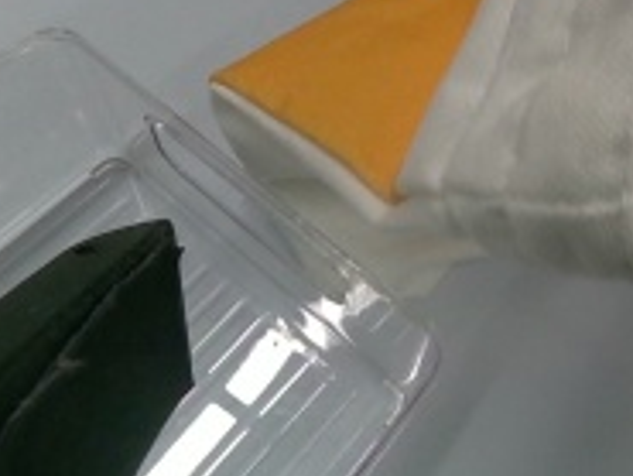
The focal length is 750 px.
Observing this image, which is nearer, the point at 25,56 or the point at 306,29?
the point at 306,29

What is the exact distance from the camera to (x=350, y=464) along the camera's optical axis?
261mm

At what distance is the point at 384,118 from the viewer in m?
0.178

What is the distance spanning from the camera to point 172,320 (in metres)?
0.094

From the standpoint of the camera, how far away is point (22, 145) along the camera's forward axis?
12.10 inches

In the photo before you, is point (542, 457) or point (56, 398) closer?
point (56, 398)

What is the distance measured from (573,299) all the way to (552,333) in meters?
0.017

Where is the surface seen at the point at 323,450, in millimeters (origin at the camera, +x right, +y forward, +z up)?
(4, 262, -73)

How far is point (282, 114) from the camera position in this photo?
7.64 inches

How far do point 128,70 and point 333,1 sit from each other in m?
0.094

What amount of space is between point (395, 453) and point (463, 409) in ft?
0.096

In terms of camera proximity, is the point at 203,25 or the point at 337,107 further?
the point at 203,25

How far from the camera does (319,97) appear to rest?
0.191 m

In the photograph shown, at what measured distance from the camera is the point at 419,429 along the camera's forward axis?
265mm

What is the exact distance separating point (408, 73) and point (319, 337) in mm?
123

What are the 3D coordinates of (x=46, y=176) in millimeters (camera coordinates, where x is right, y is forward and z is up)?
(-100, 302, 24)

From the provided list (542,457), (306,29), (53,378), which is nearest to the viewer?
(53,378)

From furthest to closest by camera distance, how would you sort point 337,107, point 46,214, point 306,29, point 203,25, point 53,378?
point 203,25 → point 46,214 → point 306,29 → point 337,107 → point 53,378

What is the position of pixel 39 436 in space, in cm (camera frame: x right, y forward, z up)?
(-2.3, 7.1, -1.7)

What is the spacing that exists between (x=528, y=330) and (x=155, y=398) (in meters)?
0.214

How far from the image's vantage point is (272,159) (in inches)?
8.27

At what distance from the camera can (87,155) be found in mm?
306

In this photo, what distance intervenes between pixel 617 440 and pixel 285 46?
18.3cm
